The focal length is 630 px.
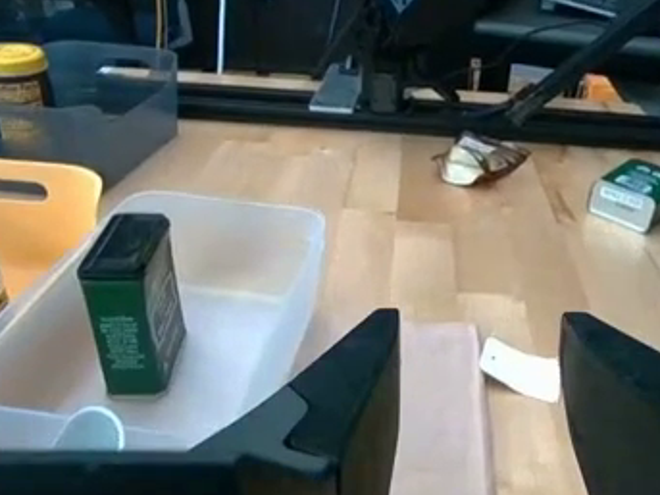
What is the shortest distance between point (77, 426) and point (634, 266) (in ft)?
1.33

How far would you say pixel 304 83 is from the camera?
0.85m

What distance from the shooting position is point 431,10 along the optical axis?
620 millimetres

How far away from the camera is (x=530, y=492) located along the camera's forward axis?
0.977 ft

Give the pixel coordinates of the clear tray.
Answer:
(258, 255)

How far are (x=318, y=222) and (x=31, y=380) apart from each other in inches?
6.77

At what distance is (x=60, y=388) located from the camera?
1.141 feet

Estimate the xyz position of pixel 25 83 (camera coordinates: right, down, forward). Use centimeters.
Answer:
(-24.4, -13.3, 53.4)

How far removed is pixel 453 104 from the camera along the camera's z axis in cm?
73.8

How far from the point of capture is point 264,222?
0.40m

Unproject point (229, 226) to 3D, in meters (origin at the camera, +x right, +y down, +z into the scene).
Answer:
(-0.063, -0.014, 0.413)

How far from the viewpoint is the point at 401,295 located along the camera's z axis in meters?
0.44

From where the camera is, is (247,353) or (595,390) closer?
(595,390)

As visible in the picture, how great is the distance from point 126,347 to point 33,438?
0.254 ft

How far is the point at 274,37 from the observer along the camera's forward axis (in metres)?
1.14

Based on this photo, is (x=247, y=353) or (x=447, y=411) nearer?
(x=447, y=411)

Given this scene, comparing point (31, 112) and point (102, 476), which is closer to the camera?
point (102, 476)

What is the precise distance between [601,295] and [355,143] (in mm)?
329
